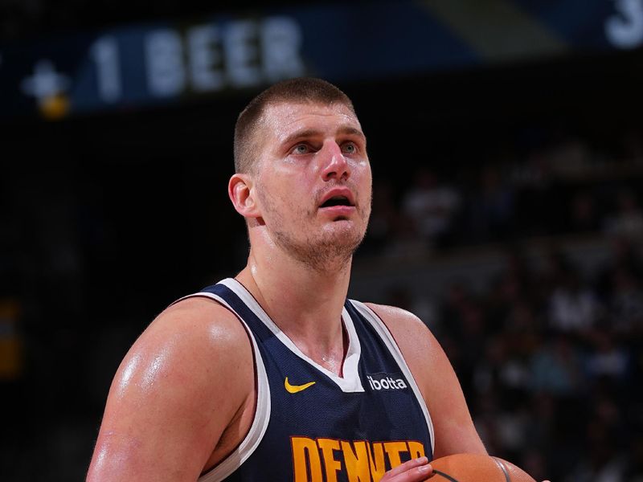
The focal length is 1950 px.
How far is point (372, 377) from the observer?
5598 millimetres

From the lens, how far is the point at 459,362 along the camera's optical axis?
18.2 m

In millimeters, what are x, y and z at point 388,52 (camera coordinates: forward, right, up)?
(18984, 654, 1837)

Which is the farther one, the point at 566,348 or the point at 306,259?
the point at 566,348

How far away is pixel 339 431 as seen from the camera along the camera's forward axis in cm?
511

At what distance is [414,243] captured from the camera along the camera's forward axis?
70.8ft

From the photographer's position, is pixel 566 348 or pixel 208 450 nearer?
pixel 208 450

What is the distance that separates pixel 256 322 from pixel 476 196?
16.2 metres

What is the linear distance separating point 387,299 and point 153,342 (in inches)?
619

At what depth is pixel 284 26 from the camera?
60.8 feet

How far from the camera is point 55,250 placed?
22.4m

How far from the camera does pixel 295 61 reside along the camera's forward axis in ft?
60.5

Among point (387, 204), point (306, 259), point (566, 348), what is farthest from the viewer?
point (387, 204)

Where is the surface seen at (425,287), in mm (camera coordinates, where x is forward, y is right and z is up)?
(21203, 1133, -503)

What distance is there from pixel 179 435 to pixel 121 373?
0.24 metres

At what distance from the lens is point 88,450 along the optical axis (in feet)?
65.6

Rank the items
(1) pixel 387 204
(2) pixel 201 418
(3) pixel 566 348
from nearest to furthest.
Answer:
(2) pixel 201 418 → (3) pixel 566 348 → (1) pixel 387 204

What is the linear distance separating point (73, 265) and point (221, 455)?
1779 cm

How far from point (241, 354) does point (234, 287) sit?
1.95 feet

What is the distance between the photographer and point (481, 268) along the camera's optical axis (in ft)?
68.6

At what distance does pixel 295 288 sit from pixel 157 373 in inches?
40.7

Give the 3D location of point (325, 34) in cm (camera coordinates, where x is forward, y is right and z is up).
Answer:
(1875, 4, 198)

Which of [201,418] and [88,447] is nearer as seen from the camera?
[201,418]
